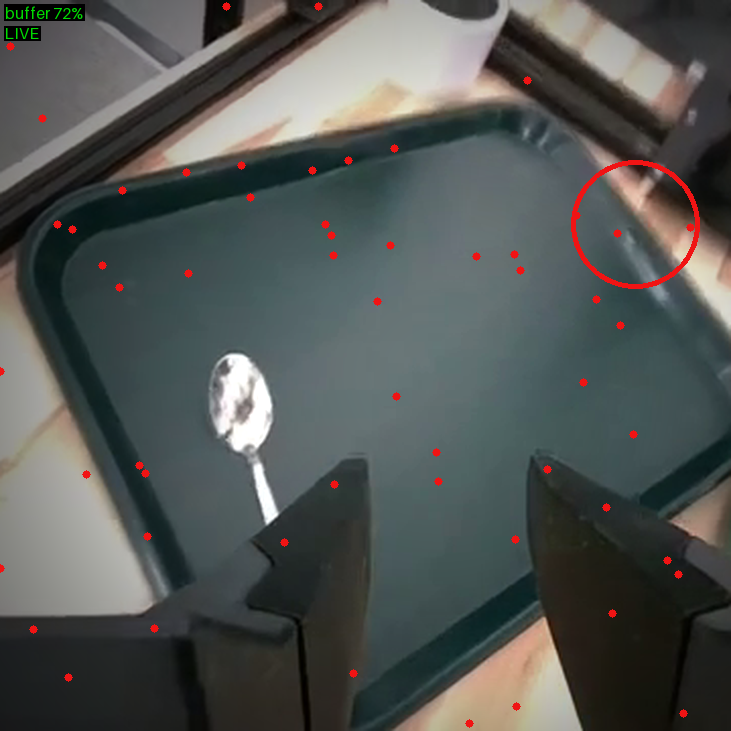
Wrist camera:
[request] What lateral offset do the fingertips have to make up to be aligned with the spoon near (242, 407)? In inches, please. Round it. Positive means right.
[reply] -4
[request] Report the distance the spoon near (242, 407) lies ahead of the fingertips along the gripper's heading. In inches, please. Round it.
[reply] 10
